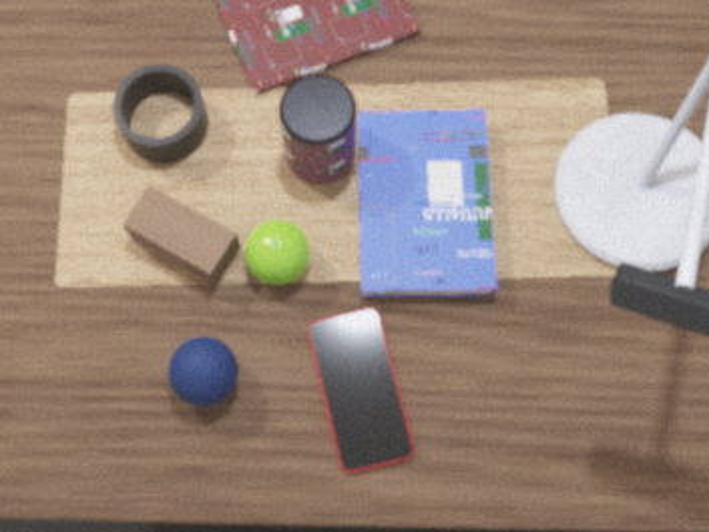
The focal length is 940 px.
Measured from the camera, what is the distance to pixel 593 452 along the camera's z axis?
910 mm

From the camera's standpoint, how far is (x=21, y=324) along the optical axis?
3.077ft

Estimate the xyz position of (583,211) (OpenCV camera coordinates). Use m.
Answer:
(0.228, -0.055, 0.957)

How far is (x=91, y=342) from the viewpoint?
934 mm

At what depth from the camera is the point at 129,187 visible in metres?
0.98

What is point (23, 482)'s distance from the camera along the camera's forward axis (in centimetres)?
89.4

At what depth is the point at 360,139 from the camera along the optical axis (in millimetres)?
967

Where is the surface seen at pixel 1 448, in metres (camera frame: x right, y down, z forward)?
(-0.344, 0.178, 0.903)

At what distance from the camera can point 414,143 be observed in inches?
38.04

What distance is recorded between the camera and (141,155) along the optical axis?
3.206ft

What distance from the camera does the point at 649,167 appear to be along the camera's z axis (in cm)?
93.8
